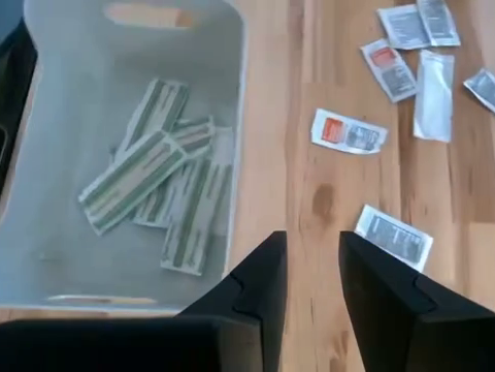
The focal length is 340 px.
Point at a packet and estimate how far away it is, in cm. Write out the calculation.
Pixel: (393, 237)
Opposite edges: (360, 214), (428, 255)
Size in pixels = √((428 - 360)² + (255 - 214)²) = 79 px
Physical size ≈ 6.4 cm
Depth = focal length · physical size / size in pixels = 340 · 6.4 / 79 = 27.5 cm
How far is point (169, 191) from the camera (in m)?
0.259
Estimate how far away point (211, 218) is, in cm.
25.7
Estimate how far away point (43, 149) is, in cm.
22.9
